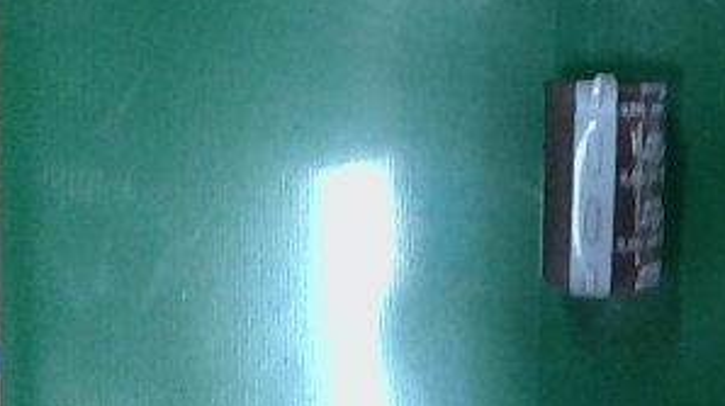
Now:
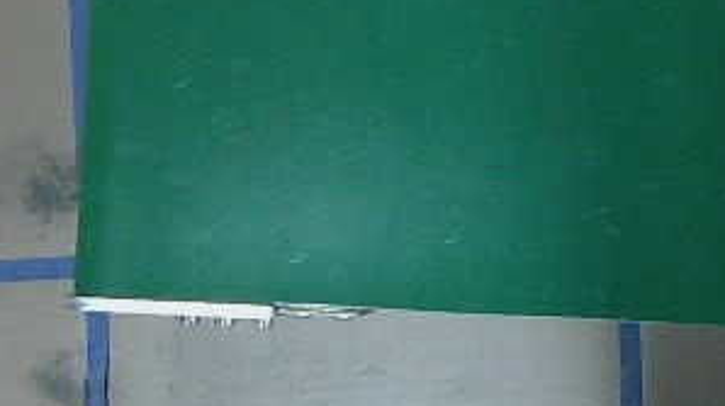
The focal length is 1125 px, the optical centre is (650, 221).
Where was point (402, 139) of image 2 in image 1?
[466, 251]
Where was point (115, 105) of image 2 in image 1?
[40, 194]
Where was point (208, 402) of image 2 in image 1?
out of view
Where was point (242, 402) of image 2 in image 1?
out of view
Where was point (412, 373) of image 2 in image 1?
out of view
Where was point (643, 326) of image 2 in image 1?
out of view
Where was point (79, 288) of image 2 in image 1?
out of view
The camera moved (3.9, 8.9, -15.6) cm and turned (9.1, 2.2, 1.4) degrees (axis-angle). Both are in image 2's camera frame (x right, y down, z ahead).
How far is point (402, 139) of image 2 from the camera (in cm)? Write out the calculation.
Match in image 1: (466, 251)
Lens distortion: small
With the camera's turn undone = (466, 251) rotated by (-9.1, -2.2, -1.4) degrees = (421, 438)
Disparity in y = 438 - 139 = 299 px
Pixels from centre = 438 - 221 = 217 px
Depth = (focal length * move down - pixels from centre * move ahead) / disparity = (1125 * 8.9 - 217 * (-15.6)) / 299 = (10012.5 - (-3385.2)) / 299 = 13397.7 / 299 = 44.8 cm
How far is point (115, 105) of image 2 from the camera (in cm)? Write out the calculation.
Match in image 1: (40, 194)
Lens distortion: small
With the camera's turn undone = (40, 194) rotated by (-9.1, -2.2, -1.4) degrees = (-22, 391)
Disparity in y = 391 - 105 = 286 px
Pixels from centre = 391 - 221 = 170 px
Depth = (focal length * move down - pixels from centre * move ahead) / disparity = (1125 * 8.9 - 170 * (-15.6)) / 286 = (10012.5 - (-2652)) / 286 = 12664.5 / 286 = 44.3 cm
